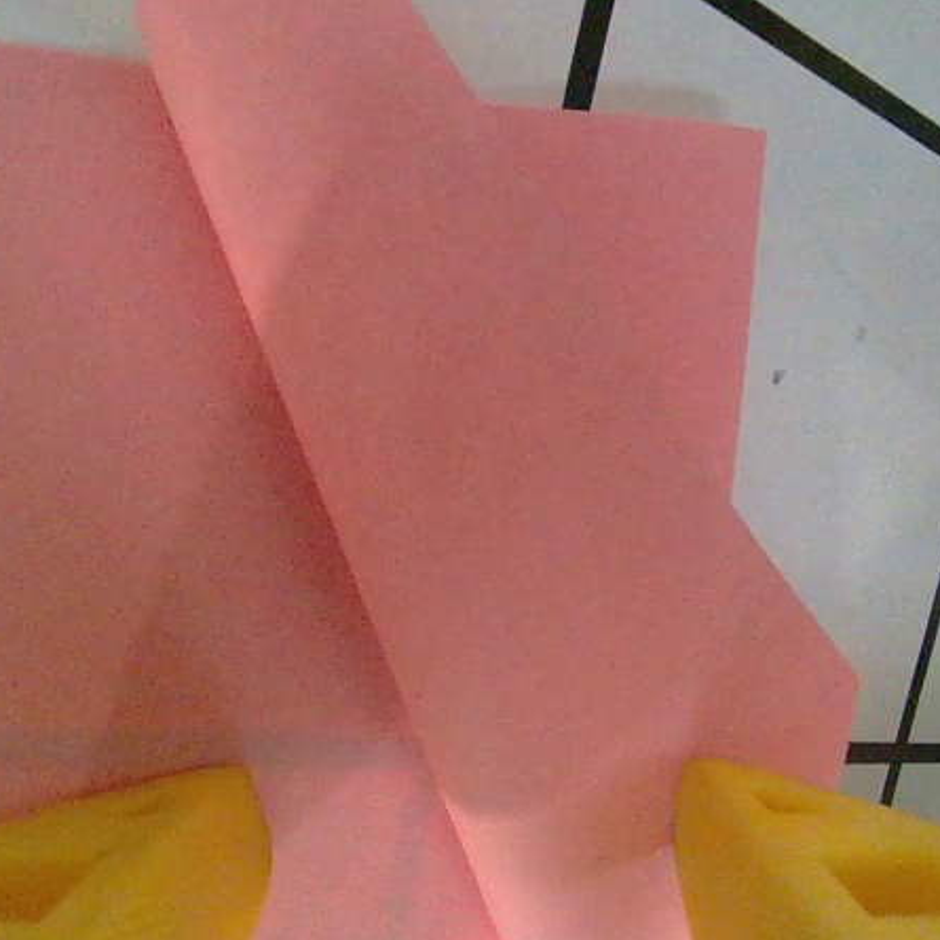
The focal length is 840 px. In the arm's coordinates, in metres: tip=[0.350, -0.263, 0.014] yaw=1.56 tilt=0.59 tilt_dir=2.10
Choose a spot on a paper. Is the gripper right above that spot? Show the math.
Paper: at (467, 404)
Going straight down, the gripper lands at: (454, 797)
Error right in the picture ≈ 0.002 m
Error up in the picture ≈ 0.043 m
Picture right, in the arm's axes = (cos(yaw), sin(yaw)) = (cos(1.56), sin(1.56)) = (0.011, 1.000)
Picture up, in the arm's axes = (-sin(yaw), cos(yaw)) = (-1.000, 0.011)
Move = error right · picture right + error up · picture up = 0.002 · (0.011, 1.000) + 0.043 · (-1.000, 0.011) = (-0.043, 0.002) m
Target = tip + move = (0.350, -0.263) + (-0.043, 0.002) = (0.307, -0.261) m
Distance to move = √((-0.043)² + 0.002²) = 0.043 m
Lined up (within 0.02 m)? 0.043 ≥ 0.02, so no
